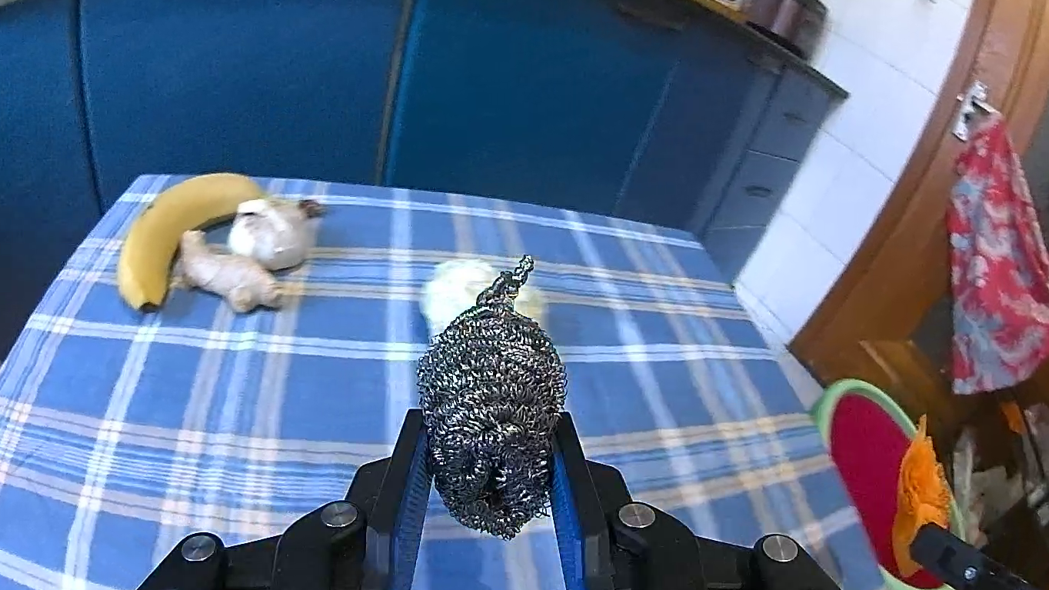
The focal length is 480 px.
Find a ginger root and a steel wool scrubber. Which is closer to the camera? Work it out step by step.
Ginger root: pixel (228, 276), depth ≈ 24.7 cm
Steel wool scrubber: pixel (493, 415), depth ≈ 10.5 cm
Compare the depths: 10.5 < 24.7
Closer: steel wool scrubber
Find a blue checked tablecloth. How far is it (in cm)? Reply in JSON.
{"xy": [197, 430], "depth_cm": 19.2}
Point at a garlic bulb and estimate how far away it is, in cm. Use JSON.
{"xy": [270, 238], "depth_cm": 26.8}
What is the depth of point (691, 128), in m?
0.834
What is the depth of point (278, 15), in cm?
39.9
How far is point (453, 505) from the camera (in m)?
0.111
